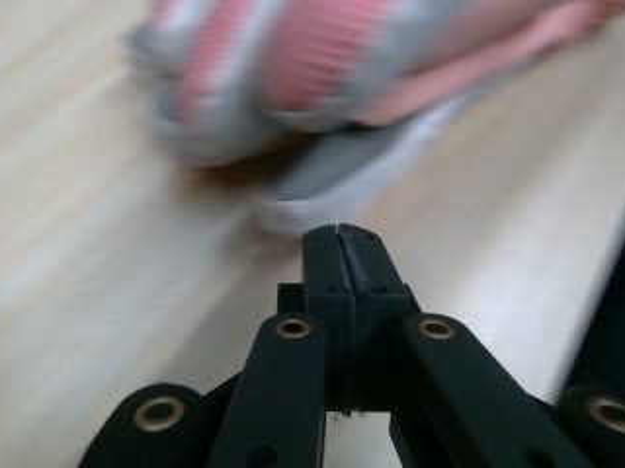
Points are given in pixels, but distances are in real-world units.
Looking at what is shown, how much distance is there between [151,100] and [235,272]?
7.2 cm

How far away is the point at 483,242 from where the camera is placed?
0.147 metres

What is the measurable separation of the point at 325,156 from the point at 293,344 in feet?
0.174

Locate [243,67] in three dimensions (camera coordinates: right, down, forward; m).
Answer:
(-0.018, -0.043, 0.109)

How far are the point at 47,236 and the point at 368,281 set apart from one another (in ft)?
0.352

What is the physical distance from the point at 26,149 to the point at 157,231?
0.183 feet

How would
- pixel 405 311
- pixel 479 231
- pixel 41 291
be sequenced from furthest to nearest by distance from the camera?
pixel 479 231 > pixel 41 291 > pixel 405 311

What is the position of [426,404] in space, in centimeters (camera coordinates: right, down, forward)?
(1.6, 2.5, 6.1)

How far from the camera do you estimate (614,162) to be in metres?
0.168

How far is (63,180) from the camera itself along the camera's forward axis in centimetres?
13.9

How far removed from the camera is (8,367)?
116mm

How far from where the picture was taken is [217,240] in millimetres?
137

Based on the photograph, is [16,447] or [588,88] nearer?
[16,447]

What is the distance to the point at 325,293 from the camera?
0.253ft

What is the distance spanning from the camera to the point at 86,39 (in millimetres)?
163

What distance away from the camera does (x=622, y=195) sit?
0.531 feet

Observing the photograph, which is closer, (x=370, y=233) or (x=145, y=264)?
(x=370, y=233)

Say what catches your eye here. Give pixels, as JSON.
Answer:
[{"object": "blurred glove", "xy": [317, 88]}]
